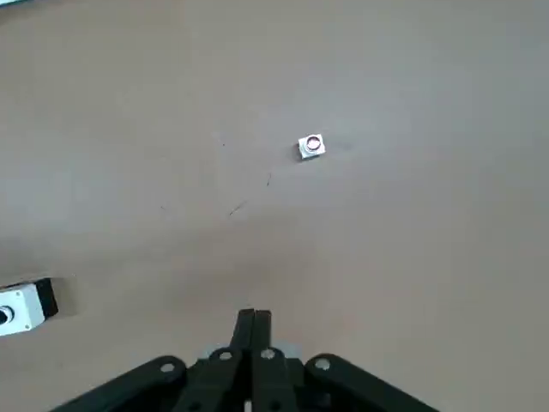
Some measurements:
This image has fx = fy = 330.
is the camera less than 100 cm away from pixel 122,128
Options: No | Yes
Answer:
Yes
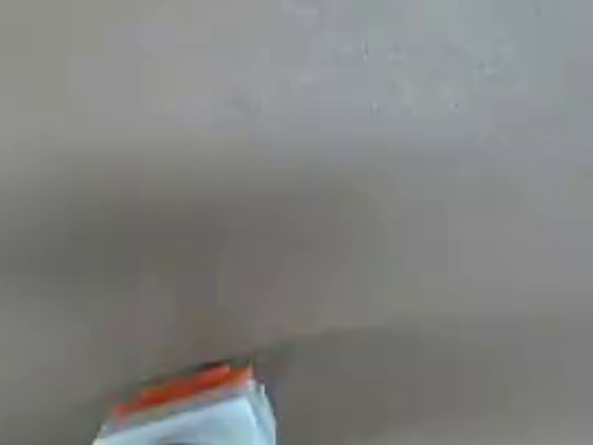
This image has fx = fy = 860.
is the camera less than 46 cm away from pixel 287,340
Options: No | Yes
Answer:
Yes
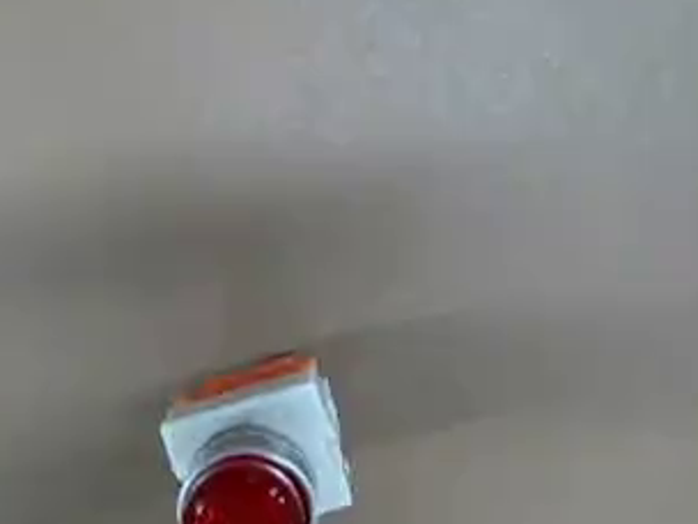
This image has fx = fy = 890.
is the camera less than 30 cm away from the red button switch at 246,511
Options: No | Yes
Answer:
Yes
